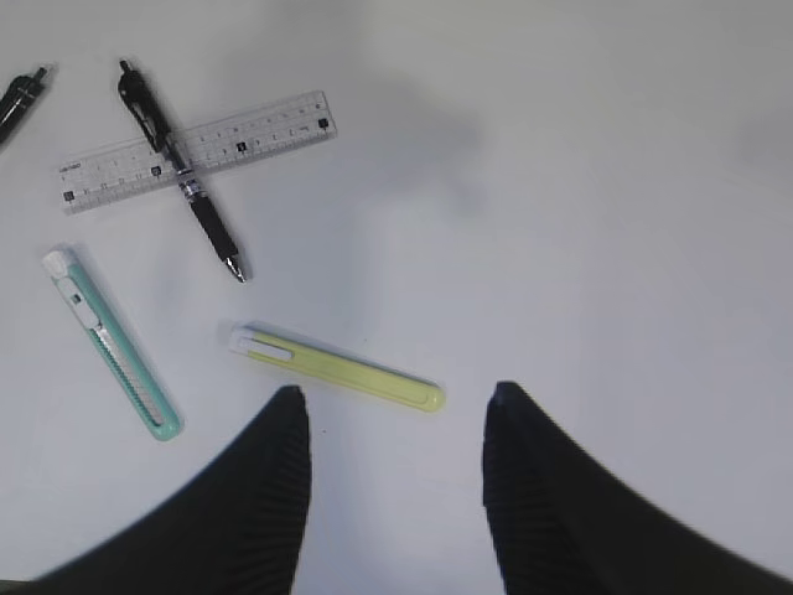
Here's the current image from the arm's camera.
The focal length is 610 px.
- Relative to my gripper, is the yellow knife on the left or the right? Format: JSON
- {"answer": "left"}
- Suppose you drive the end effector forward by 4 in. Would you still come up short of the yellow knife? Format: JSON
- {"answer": true}
